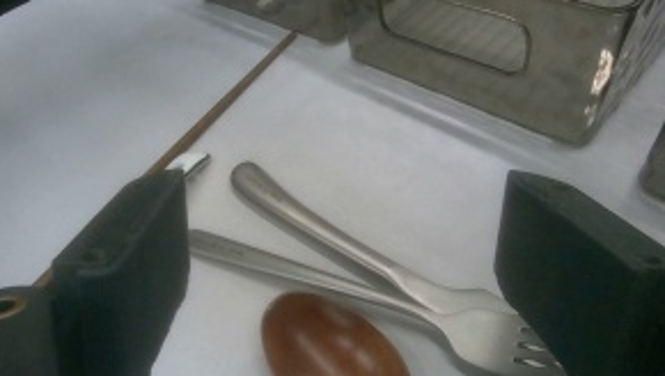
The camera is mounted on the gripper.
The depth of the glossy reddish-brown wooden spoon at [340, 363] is 177 mm.
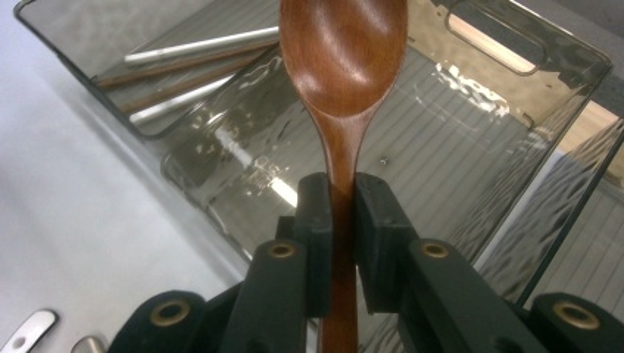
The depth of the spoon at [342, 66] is 78 mm.
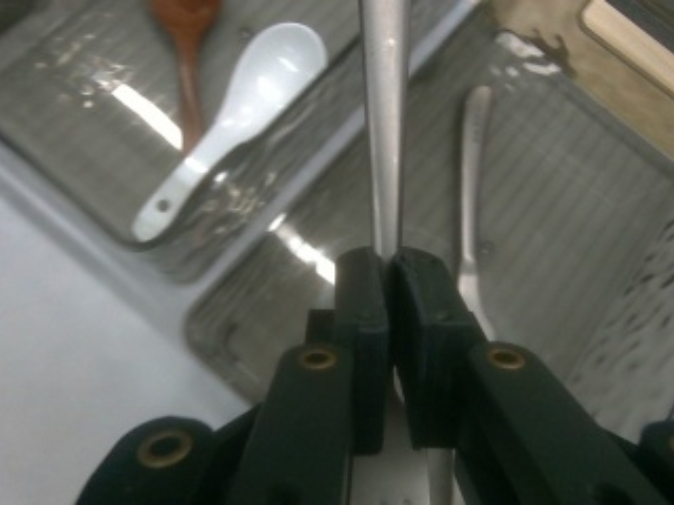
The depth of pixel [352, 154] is 250 mm.
